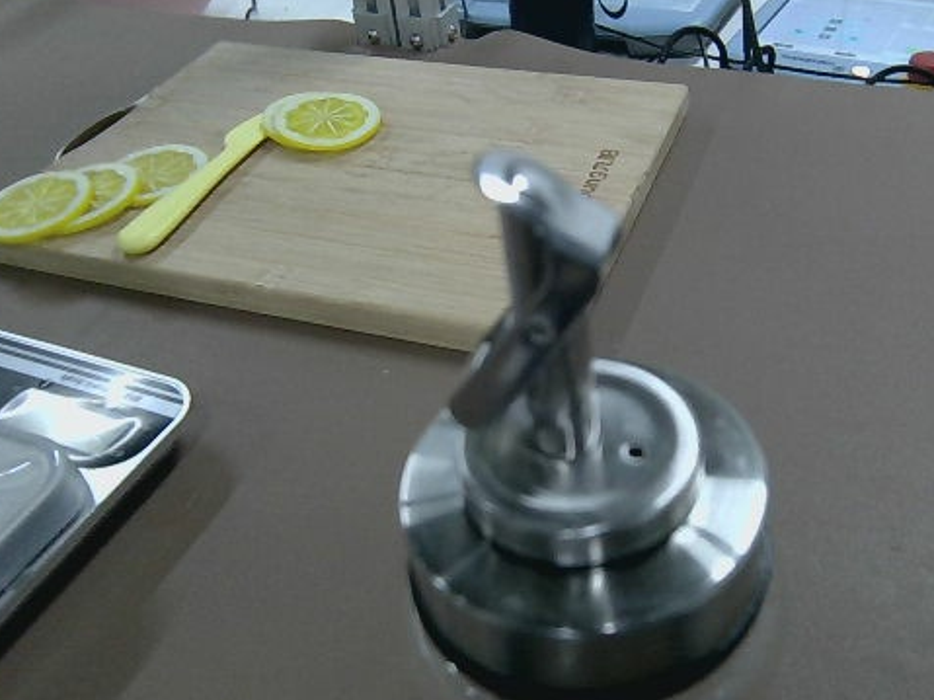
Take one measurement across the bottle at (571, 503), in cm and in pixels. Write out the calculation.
True span ≈ 5.0 cm
Endpoints: (400, 511), (768, 496)
Span in the image = √((768 − 400)² + (511 − 496)²) = 368 px
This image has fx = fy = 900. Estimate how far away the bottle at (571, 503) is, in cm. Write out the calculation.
Depth = focal length × true span / span in the image = 900 × 5.0 / 368 = 12.2 cm
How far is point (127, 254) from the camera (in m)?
0.434
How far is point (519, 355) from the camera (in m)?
0.105
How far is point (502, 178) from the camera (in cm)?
9.4
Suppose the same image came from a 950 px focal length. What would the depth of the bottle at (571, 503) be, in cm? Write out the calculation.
Depth = focal length × true span / span in the image = 950 × 5.0 / 368 = 12.9 cm
